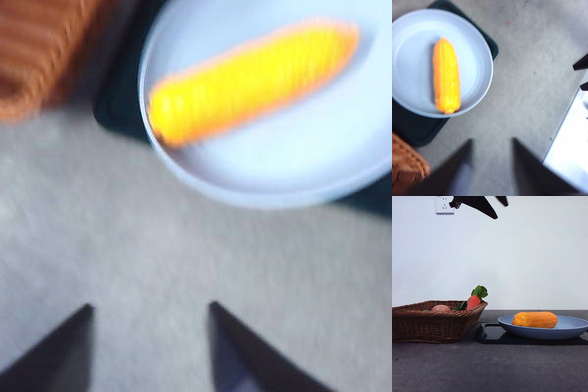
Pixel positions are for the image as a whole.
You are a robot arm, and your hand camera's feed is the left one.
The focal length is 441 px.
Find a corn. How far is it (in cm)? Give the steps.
Position in the image: (254, 78)
Edges: (150, 123), (359, 37)
Span in the image = sqrt((359 - 150)^2 + (123 - 37)^2) = 226 px
Real span ≈ 14.0 cm
Distance = focal length * real span / span in the image = 441 * 14.0 / 226 = 27.3 cm
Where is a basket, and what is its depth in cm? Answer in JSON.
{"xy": [9, 35], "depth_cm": 42.8}
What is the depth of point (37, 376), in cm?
8.2
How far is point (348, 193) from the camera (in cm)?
27.7
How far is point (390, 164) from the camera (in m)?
0.25
